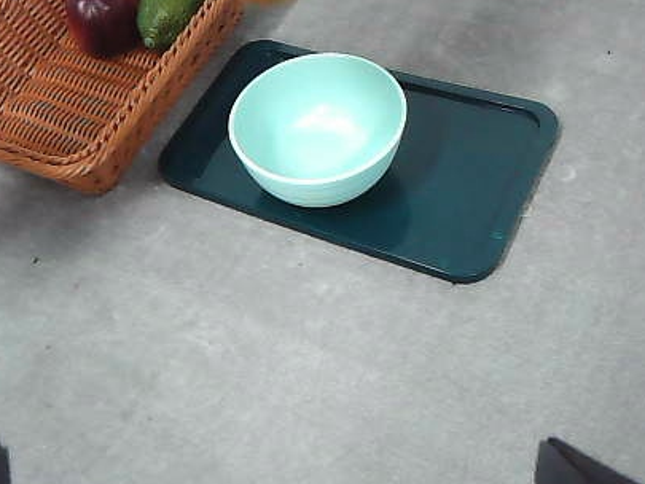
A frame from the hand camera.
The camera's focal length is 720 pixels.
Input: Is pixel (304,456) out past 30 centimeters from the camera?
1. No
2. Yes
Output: 2.
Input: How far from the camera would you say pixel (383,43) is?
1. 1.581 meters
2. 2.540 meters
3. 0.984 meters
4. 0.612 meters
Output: 4.
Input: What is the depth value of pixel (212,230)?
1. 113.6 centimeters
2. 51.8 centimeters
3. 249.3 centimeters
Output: 2.
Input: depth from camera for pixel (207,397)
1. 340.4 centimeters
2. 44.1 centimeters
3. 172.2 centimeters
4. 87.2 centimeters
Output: 2.
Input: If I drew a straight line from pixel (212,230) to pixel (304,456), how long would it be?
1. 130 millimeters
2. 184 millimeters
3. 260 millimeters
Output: 2.
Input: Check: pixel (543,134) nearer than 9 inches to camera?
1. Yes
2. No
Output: 2.
